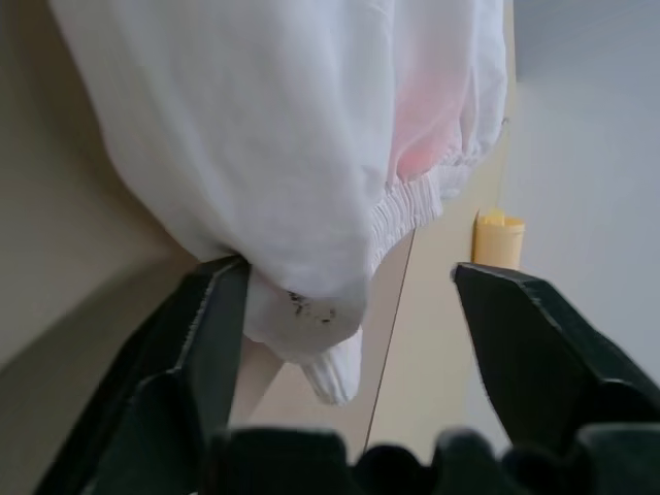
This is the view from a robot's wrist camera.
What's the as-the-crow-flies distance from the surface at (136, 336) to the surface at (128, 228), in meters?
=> 0.029
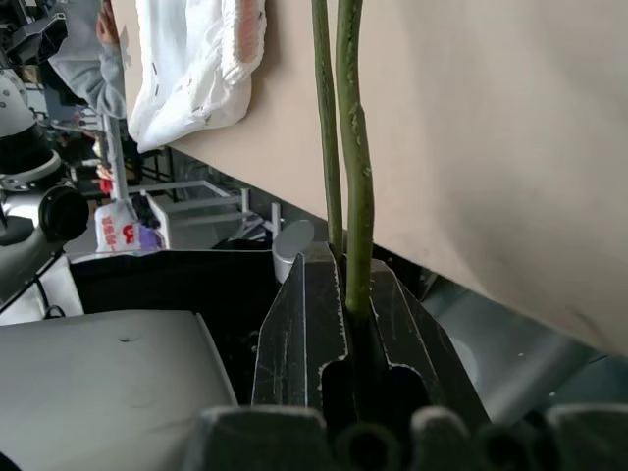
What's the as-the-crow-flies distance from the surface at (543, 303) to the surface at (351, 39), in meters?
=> 0.084
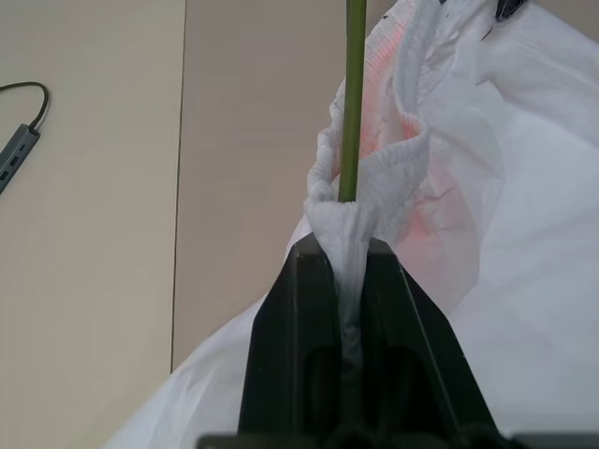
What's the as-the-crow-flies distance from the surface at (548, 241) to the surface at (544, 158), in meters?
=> 0.049
